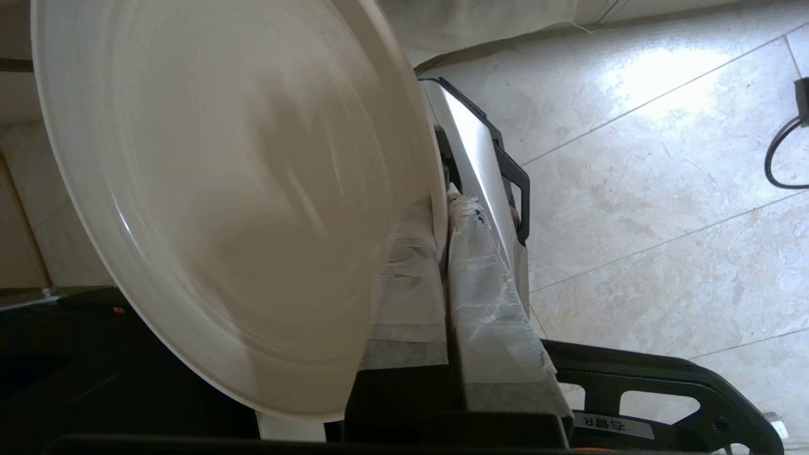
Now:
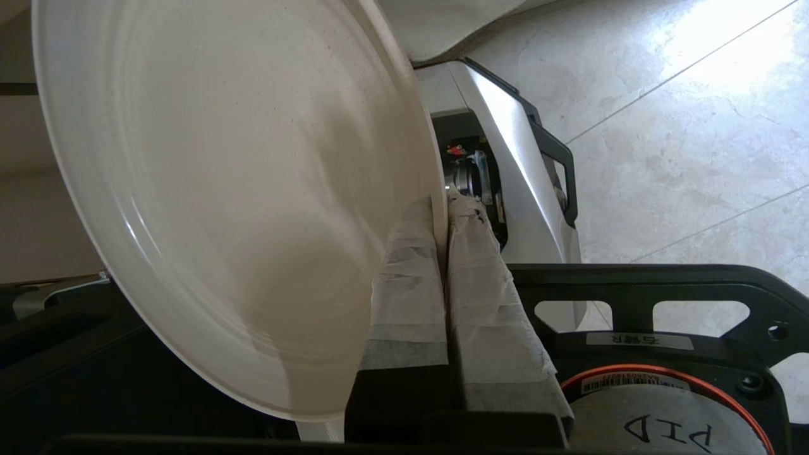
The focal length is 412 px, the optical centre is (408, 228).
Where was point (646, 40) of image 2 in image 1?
[600, 80]
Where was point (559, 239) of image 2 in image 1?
[510, 254]
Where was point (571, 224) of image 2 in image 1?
[522, 242]
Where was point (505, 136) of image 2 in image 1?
[470, 153]
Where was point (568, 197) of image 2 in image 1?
[522, 216]
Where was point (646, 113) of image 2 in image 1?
[594, 145]
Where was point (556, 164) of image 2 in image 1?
[512, 185]
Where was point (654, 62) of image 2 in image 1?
[605, 101]
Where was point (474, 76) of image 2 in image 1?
[445, 95]
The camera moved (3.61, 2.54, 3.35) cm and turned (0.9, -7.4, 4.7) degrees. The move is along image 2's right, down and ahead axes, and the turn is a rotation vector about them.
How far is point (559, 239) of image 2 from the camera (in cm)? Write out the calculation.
In image 1: (510, 254)
Lens distortion: small
With the camera's turn undone = (510, 254) rotated by (-0.9, 7.4, -4.7) degrees = (571, 251)
Disparity in x = 571 - 559 = 12 px
Pixels from centre = 571 - 408 = 163 px
Depth = (focal length × move right - pixels from centre × move ahead) / disparity = (412 × 3.61 - 163 × 3.35) / 12 = (1487.32 - 546.05) / 12 = 941.27 / 12 = 78.4 cm
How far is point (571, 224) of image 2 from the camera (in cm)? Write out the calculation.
In image 1: (522, 242)
Lens distortion: small
With the camera's turn undone = (522, 242) rotated by (-0.9, 7.4, -4.7) degrees = (583, 237)
Disparity in y = 237 - 224 = 13 px
Pixels from centre = 237 - 228 = 9 px
Depth = (focal length × move down - pixels from centre × move ahead) / disparity = (412 × 2.54 - 9 × 3.35) / 13 = (1046.48 - 30.15) / 13 = 1016.33 / 13 = 78.2 cm
